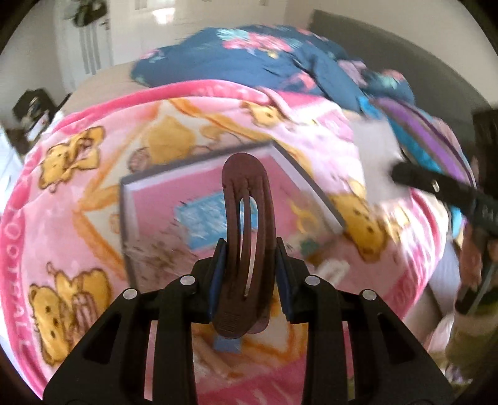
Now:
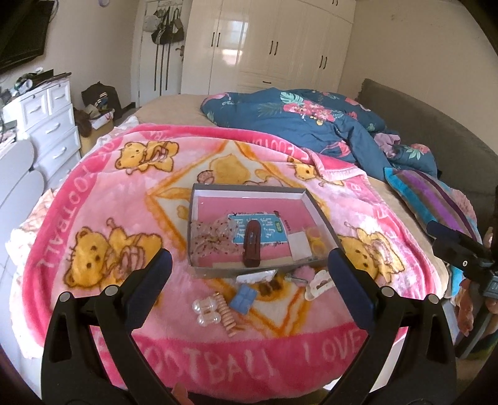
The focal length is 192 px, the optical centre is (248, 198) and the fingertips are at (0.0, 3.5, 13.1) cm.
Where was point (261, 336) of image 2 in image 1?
[266, 368]
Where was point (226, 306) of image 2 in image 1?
[211, 352]
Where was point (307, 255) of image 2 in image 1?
[296, 238]
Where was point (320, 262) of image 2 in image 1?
[317, 249]
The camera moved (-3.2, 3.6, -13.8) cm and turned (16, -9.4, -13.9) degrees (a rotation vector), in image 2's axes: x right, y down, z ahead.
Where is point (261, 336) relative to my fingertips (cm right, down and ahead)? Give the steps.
In image 1: (266, 368)
Lens distortion: too large to triangulate
Depth by eye ~ 23.6 cm
Right of the camera ~ 1.9 cm
Down from the camera ~ 20.9 cm
Offset = (right, down, depth) - fingertips = (1.9, 20.9, 23.6) - (0.0, 3.5, 13.1) = (1.9, 17.4, 10.5) cm
Would closing now pinch that exact spot? no
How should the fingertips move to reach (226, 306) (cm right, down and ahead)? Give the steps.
In image 1: (211, 352)
Lens distortion: too large to triangulate
Depth by eye ~ 25.7 cm
Right of the camera ~ -3.4 cm
Down from the camera ~ 16.4 cm
Offset = (right, down, depth) - fingertips = (-3.4, 16.4, 25.7) - (0.0, 3.5, 13.1) = (-3.4, 12.9, 12.6) cm
Would closing now pinch that exact spot? no
